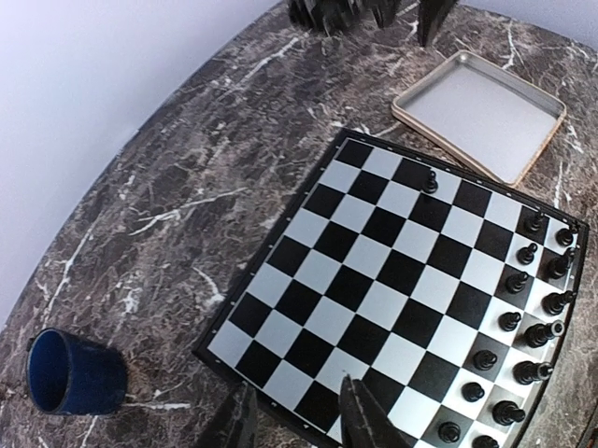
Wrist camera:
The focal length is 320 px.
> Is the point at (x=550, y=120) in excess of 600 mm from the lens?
nope
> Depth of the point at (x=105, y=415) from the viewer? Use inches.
11.0 in
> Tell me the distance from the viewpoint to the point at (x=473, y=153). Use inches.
11.8 in
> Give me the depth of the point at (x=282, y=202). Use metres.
0.339 m
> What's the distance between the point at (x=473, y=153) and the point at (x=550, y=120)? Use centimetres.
13.1 cm
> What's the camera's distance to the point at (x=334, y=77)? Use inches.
16.3 in
